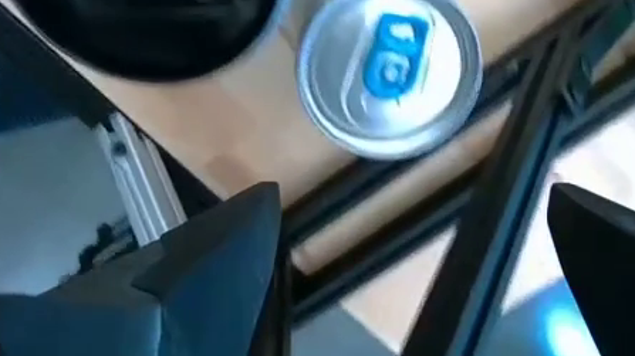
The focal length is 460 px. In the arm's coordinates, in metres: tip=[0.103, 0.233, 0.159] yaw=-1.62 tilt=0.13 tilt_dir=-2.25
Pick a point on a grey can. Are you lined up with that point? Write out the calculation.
Grey can: at (388, 71)
Spot straight below the gripper: (397, 145)
Error right in the picture ≈ -0.003 m
Error up in the picture ≈ 0.022 m
Picture right, in the arm's axes = (cos(yaw), sin(yaw)) = (cos(-1.62), sin(-1.62)) = (-0.049, -0.999)
Picture up, in the arm's axes = (-sin(yaw), cos(yaw)) = (0.999, -0.049)
Move = error right × picture right + error up × picture up = -0.003 × (-0.049, -0.999) + 0.022 × (0.999, -0.049) = (0.022, 0.002) m
New position = tip + move = (0.103, 0.233) + (0.022, 0.002) = (0.125, 0.235) m
Distance to move = √(0.022² + 0.002²) = 0.022 m
Lined up (within 0.02 m)? 0.022 ≥ 0.02, so no
